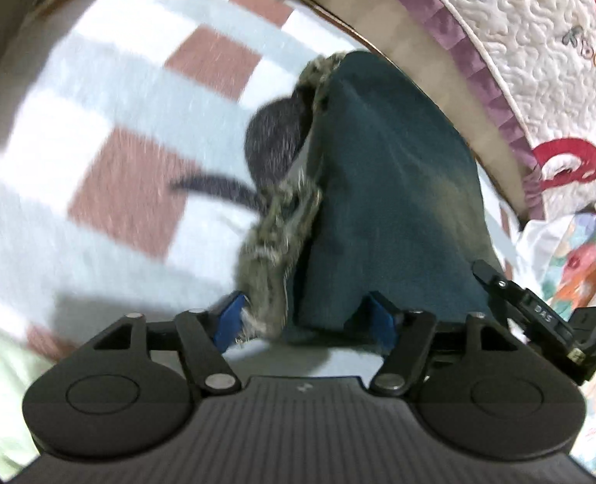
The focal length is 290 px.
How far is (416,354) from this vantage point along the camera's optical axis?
0.071m

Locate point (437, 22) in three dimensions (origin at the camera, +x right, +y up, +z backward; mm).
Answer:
(187, 292, -267)

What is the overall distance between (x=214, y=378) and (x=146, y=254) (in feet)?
0.346

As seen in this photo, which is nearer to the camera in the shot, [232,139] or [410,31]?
[232,139]

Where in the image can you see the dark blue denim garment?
(389, 193)

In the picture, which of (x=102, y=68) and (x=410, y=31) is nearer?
(x=102, y=68)

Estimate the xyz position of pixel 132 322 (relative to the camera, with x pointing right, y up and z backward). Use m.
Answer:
(-0.056, -0.028, -0.083)

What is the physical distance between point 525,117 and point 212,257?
0.530 meters

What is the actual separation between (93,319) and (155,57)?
0.182 metres

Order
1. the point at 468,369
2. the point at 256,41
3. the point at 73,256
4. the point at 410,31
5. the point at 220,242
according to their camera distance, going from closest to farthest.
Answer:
the point at 468,369 < the point at 73,256 < the point at 220,242 < the point at 256,41 < the point at 410,31

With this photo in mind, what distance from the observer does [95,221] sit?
5.09 inches

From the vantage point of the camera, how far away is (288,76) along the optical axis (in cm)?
23.3

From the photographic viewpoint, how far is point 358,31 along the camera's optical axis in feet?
1.066

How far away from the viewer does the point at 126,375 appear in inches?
2.29

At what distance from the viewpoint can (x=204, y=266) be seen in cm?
16.2

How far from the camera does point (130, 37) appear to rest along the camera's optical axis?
152 millimetres

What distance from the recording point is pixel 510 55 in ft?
0.873

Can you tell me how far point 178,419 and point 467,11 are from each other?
1.503 ft
